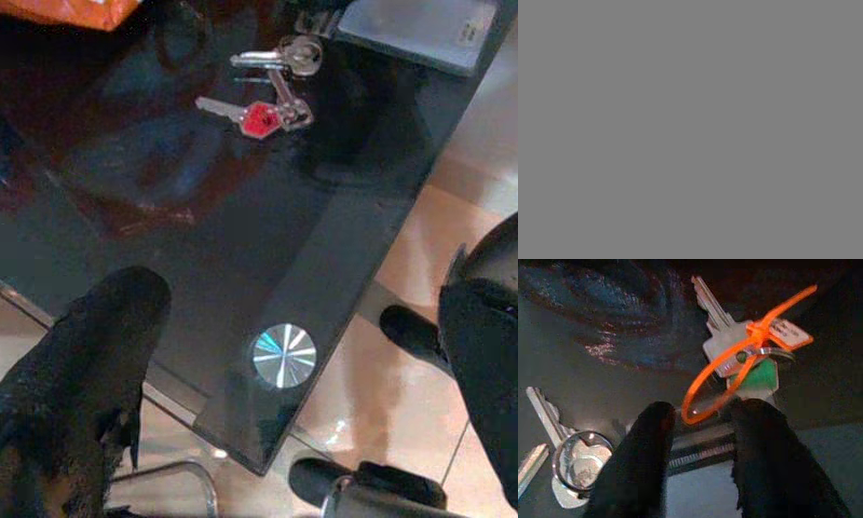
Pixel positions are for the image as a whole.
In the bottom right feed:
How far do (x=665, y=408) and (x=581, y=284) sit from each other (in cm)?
7.5

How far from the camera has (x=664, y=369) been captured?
11.7cm

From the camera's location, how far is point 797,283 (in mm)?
126

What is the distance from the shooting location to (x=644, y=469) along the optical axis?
0.07m

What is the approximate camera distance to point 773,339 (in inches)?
4.25

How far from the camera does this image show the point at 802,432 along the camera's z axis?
0.11 meters

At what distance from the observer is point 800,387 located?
116mm

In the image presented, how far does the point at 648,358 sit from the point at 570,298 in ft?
0.15

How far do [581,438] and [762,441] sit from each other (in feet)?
0.23

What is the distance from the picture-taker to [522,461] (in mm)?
105

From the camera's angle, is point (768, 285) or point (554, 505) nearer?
point (554, 505)

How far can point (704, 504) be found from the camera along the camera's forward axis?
0.332 ft

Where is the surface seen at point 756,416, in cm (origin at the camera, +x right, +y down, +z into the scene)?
(2.2, 0.9, 9.0)

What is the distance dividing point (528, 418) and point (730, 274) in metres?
0.11

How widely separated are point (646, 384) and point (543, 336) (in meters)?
0.05

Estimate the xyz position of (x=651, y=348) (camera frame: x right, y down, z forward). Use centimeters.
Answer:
(-1.7, -1.7, 11.9)

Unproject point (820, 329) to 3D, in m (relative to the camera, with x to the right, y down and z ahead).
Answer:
(0.058, -0.026, 0.122)

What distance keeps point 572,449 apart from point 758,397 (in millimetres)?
75

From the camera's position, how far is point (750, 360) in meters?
0.10
